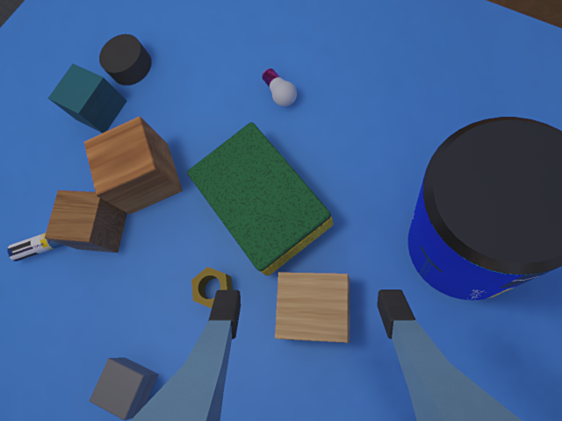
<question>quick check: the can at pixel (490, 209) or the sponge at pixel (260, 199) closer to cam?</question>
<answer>The can.</answer>
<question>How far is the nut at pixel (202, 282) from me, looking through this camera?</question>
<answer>31.1 cm.</answer>
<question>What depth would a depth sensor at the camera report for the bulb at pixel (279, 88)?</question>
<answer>33.4 cm.</answer>
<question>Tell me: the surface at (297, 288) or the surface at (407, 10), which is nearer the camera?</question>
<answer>The surface at (297, 288).</answer>
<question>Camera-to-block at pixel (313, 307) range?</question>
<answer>27.4 cm.</answer>
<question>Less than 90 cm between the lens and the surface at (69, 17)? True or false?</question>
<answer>True.</answer>
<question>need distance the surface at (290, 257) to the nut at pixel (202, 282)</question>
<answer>6.6 cm.</answer>
